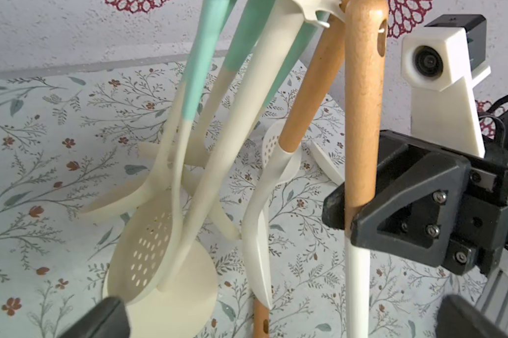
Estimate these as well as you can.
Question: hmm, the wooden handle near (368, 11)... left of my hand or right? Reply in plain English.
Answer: Horizontally, the wooden handle near (368, 11) is offset from the gripper to the right.

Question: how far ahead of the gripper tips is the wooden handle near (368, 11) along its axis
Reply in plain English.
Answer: For the fingertips to be even with the wooden handle near (368, 11), the arm must advance 3.6 inches.

